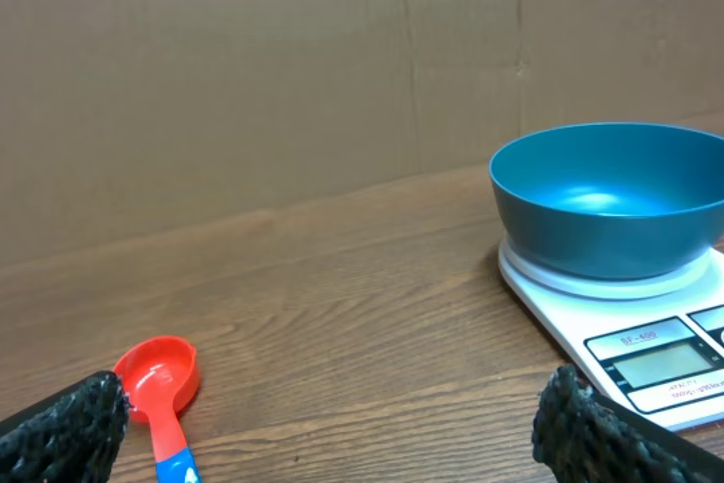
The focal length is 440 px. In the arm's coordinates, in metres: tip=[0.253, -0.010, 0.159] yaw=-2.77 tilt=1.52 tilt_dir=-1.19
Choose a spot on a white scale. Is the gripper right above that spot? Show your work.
White scale: at (673, 356)
Going straight down, the gripper lands: below the picture
Offset right in the picture ≈ 0.182 m
Offset up in the picture ≈ 0.130 m
Picture right, in the arm's axes = (cos(yaw), sin(yaw)) = (cos(-2.77), sin(-2.77)) = (-0.932, -0.363)
Picture up, in the arm's axes = (-sin(yaw), cos(yaw)) = (0.363, -0.932)
Move = offset right × picture right + offset up × picture up = 0.182 × (-0.932, -0.363) + 0.130 × (0.363, -0.932) = (-0.122, -0.187) m
New position = tip + move = (0.253, -0.010) + (-0.122, -0.187) = (0.131, -0.197) m
Distance to move = √((-0.122)² + (-0.187)²) = 0.223 m
Lined up (within 0.02 m)? 0.223 ≥ 0.02, so no
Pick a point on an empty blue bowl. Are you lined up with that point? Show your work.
Empty blue bowl: at (622, 199)
Going straight down, the gripper lands: below the picture
Offset right in the picture ≈ 0.228 m
Offset up in the picture ≈ 0.279 m
Picture right, in the arm's axes = (cos(yaw), sin(yaw)) = (cos(-2.77), sin(-2.77)) = (-0.932, -0.363)
Picture up, in the arm's axes = (-sin(yaw), cos(yaw)) = (0.363, -0.932)
Move = offset right × picture right + offset up × picture up = 0.228 × (-0.932, -0.363) + 0.279 × (0.363, -0.932) = (-0.111, -0.343) m
New position = tip + move = (0.253, -0.010) + (-0.111, -0.343) = (0.142, -0.353) m
Distance to move = √((-0.111)² + (-0.343)²) = 0.361 m
Lined up (within 0.02 m)? 0.361 ≥ 0.02, so no
